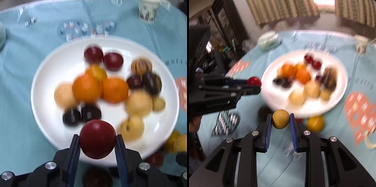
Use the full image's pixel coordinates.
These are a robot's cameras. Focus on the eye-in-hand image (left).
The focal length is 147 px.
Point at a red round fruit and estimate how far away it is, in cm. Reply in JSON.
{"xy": [98, 139], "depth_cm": 10.9}
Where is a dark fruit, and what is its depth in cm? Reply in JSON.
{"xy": [97, 180], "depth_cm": 17.6}
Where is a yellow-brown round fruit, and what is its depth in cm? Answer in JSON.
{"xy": [185, 143], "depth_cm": 11.9}
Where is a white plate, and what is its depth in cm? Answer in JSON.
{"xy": [49, 83], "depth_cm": 25.3}
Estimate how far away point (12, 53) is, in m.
0.304
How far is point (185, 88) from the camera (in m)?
0.279
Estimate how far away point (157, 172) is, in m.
0.072
